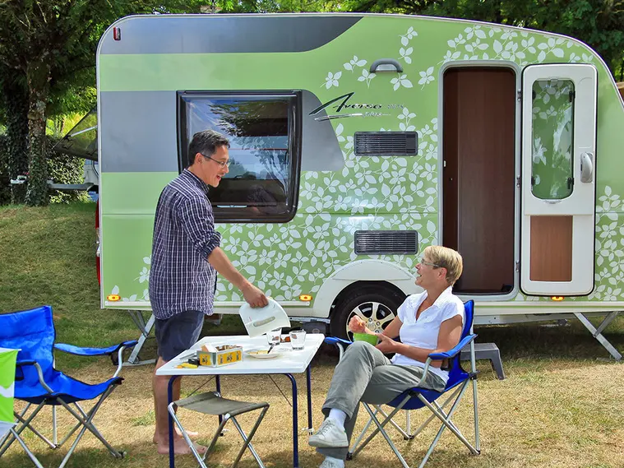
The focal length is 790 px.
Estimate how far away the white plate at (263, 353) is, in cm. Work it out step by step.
Endpoints: (245, 354), (282, 354)
True span ≈ 17.1 cm
Span in the image = 282 - 245 = 37 px
Distance from the camera = focal length * true span / span in the image = 790 * 17.1 / 37 = 365.1 cm
